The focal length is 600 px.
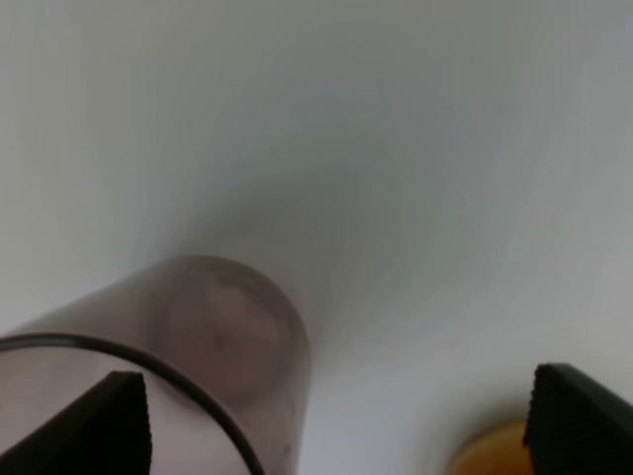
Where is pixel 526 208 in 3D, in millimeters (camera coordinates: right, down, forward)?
(67, -8, 191)

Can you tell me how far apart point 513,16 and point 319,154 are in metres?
0.072

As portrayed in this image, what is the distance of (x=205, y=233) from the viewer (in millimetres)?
199

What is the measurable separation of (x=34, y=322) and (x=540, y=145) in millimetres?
174

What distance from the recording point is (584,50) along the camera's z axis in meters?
0.184

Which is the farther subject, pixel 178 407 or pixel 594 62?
pixel 178 407

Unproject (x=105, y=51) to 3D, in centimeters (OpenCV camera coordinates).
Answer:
(-6.7, -5.8, 19.4)

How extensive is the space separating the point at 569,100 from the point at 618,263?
54mm

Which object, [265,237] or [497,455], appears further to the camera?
[265,237]

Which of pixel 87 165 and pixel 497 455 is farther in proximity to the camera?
pixel 87 165

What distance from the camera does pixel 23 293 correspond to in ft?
0.676

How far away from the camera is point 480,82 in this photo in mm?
188

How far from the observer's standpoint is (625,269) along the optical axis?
19.1 centimetres

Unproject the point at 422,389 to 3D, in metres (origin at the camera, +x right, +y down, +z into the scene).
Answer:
(0.036, 0.051, 0.201)

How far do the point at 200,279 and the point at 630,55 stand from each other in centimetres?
15.0

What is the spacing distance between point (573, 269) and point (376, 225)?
64 millimetres

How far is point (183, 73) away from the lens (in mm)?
193

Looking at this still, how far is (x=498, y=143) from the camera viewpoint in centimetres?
18.9

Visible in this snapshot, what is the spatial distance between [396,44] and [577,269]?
3.59 inches

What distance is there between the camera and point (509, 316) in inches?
7.71

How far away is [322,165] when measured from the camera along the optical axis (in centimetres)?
19.4
